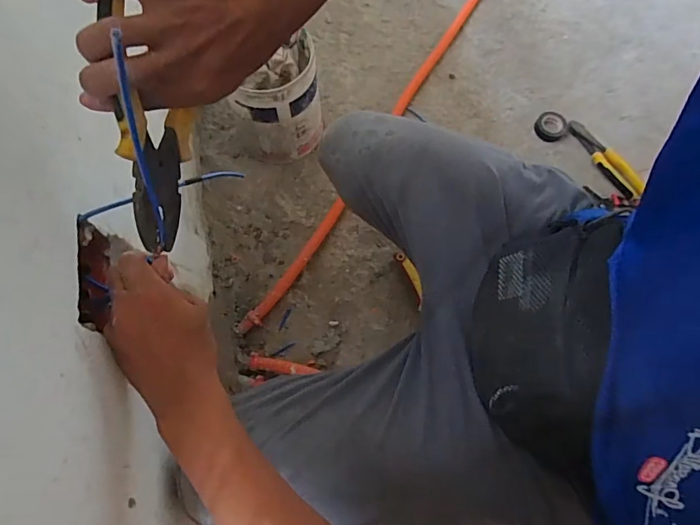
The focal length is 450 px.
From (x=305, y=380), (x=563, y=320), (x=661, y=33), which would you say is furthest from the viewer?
(x=661, y=33)

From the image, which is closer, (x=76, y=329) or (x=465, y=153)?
(x=76, y=329)

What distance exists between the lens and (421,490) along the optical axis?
1.317 feet

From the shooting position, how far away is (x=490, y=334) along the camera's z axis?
457 millimetres

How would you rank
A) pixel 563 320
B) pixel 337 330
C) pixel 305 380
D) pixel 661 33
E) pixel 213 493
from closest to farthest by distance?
1. pixel 213 493
2. pixel 563 320
3. pixel 305 380
4. pixel 337 330
5. pixel 661 33

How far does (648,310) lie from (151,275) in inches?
14.48

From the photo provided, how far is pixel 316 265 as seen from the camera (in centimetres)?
83.7

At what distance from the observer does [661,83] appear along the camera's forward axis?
39.99 inches

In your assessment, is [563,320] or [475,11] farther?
[475,11]

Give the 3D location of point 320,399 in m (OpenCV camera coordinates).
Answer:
(-0.027, 0.129, 0.427)

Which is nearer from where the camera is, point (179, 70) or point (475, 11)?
point (179, 70)

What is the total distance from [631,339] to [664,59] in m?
0.995

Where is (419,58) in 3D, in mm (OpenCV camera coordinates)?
(156, -454, 1011)

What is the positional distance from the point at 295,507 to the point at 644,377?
0.852ft

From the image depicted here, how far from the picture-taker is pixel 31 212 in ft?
0.948

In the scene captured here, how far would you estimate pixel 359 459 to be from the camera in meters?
0.400

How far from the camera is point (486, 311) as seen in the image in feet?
1.546

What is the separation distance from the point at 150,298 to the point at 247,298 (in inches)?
18.60

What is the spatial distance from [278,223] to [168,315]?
541 millimetres

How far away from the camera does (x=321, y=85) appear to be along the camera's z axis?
3.171 feet

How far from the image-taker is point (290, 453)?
387 mm

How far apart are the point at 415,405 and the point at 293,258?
457 millimetres

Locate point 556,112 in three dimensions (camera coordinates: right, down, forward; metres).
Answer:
(0.423, -0.308, 0.932)
